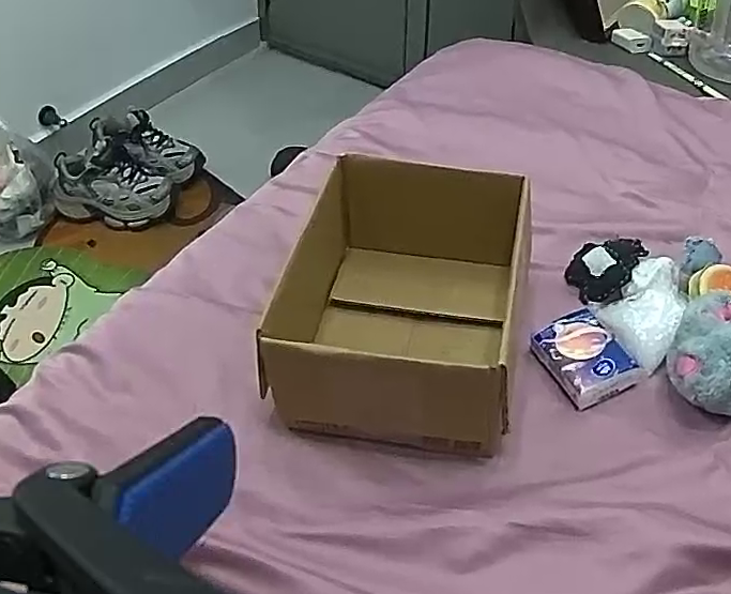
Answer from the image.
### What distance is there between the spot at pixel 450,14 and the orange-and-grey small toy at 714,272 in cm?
approximately 114.5 cm

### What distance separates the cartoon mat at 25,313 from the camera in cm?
approximately 123.8 cm

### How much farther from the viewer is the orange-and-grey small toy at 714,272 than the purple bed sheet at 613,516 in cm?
approximately 10.0 cm

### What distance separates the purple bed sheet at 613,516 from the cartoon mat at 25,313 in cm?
approximately 106.9 cm

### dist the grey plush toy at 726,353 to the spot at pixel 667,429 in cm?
approximately 6.6 cm

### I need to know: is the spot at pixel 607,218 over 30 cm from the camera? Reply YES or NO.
YES

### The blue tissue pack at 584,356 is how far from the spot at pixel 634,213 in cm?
approximately 20.2 cm

